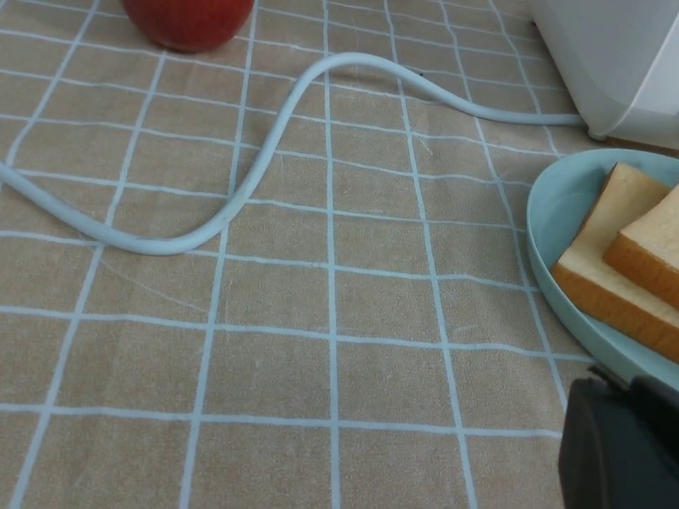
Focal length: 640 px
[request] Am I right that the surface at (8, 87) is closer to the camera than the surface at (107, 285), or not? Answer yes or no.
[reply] no
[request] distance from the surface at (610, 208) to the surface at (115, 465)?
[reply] The distance of the surface at (610, 208) from the surface at (115, 465) is about 25.1cm.
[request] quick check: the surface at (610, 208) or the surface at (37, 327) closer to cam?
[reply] Depth-wise, of the surface at (610, 208) and the surface at (37, 327), the nearer is the surface at (37, 327).
